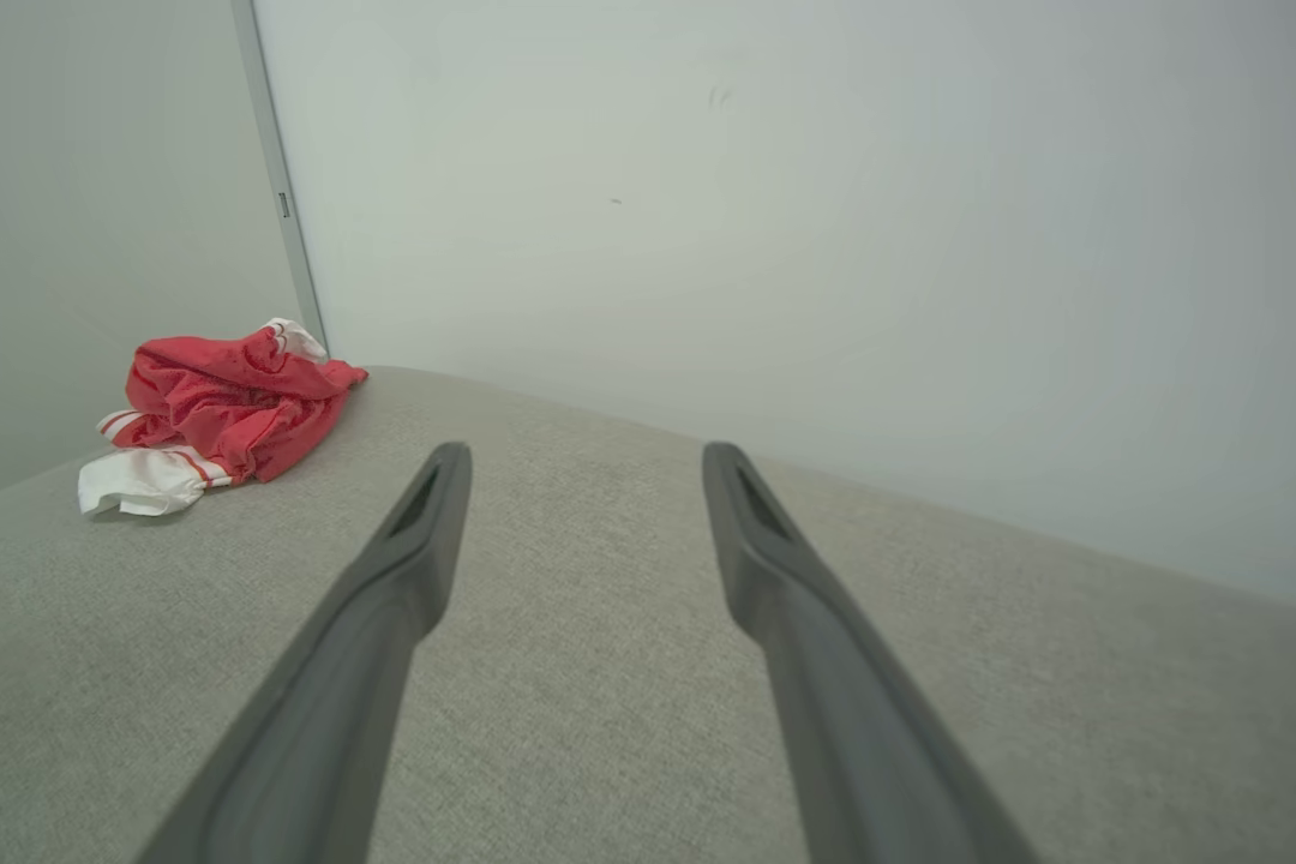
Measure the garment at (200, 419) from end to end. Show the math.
Physical size: about 18.8 cm
Endpoints: (104, 436), (347, 394)
Apparent size = sqrt((347 - 104)^2 + (436 - 394)^2) = 247 px
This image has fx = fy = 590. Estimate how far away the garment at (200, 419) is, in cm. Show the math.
Distance = focal length * physical size / apparent size = 590 * 18.8 / 247 = 44.9 cm
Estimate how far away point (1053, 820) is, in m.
0.185
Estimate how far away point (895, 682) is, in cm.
6.3
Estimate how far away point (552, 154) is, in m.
0.635
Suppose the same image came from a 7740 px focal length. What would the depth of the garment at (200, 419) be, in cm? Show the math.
Distance = focal length * physical size / apparent size = 7740 * 18.8 / 247 = 589.1 cm
